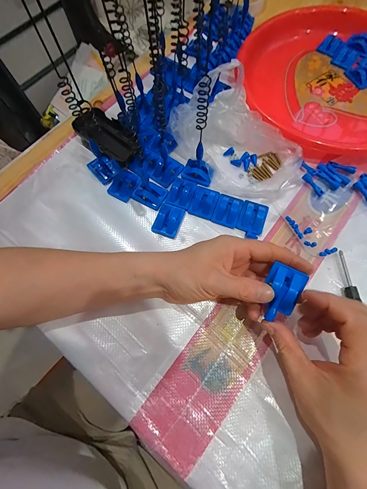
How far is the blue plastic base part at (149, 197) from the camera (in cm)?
33.3
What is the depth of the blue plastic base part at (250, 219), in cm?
31.8
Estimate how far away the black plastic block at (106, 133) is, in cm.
35.2
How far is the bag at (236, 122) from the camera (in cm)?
32.1
